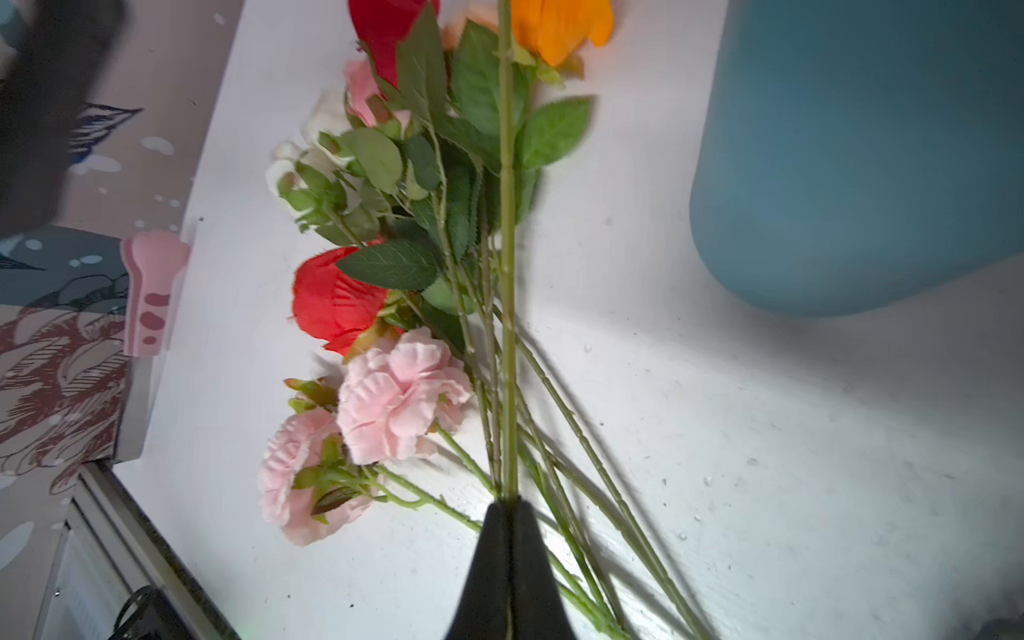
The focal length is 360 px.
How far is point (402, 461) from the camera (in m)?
0.253
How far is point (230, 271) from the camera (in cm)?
36.1
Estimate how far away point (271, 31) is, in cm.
37.4
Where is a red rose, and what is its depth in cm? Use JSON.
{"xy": [336, 305], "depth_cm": 23.0}
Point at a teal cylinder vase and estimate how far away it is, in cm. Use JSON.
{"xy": [858, 196], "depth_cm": 7.3}
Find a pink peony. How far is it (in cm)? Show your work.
Position in the image: (407, 383)
Opposite edges: (337, 419), (467, 377)
Span in pixels = sqrt((467 - 337)^2 + (419 - 377)^2) = 137 px
Physical span ≈ 7.4 cm
Distance from the camera = focal length * physical span / span in pixels = 360 * 7.4 / 137 = 19.4 cm
